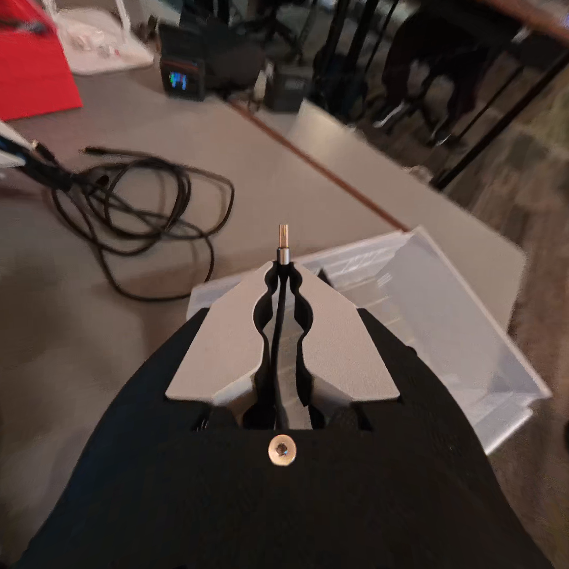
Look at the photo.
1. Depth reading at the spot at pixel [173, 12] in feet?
2.0 feet
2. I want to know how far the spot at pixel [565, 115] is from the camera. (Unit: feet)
10.3 feet
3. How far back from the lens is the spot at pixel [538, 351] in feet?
4.2 feet
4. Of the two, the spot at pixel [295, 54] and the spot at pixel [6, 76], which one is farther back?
The spot at pixel [295, 54]
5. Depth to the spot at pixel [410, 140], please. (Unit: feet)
6.6 feet
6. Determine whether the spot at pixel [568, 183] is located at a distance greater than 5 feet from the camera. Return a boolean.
True
